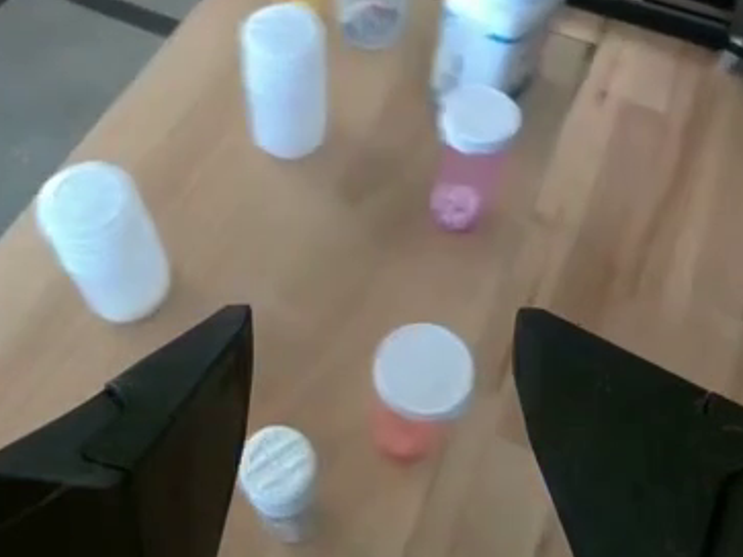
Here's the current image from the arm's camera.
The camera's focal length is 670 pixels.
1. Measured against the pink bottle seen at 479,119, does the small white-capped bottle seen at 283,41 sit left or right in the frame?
Left
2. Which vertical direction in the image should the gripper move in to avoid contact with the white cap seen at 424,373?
Up
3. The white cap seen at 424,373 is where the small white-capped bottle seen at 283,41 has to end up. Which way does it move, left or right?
Right
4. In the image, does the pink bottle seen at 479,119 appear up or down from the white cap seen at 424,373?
Up
